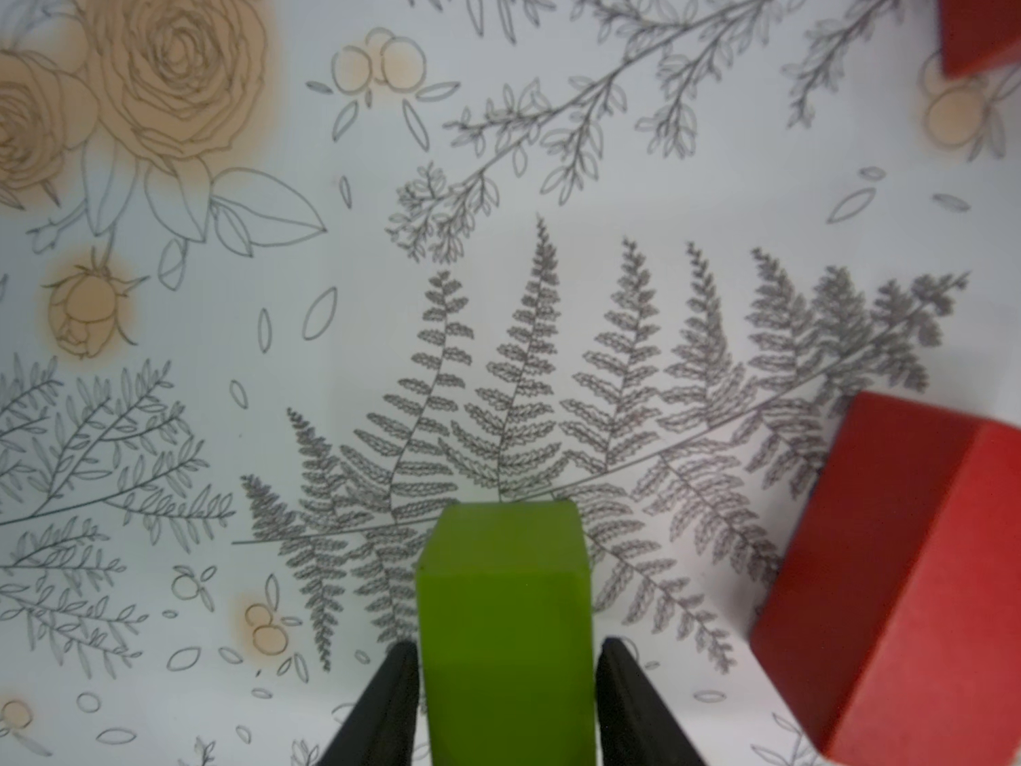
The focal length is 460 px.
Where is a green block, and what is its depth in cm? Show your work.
Pixel: (505, 621)
Endpoints: (422, 661), (592, 655)
Apparent span = √((592 - 422)² + (661 - 655)²) = 170 px
Physical span ≈ 2.9 cm
Distance from the camera = focal length × physical span / apparent span = 460 × 2.9 / 170 = 7.8 cm
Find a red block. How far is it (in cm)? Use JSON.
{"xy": [967, 533], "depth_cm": 7.1}
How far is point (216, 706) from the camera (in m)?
0.12
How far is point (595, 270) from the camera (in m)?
0.10
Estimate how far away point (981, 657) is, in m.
0.07
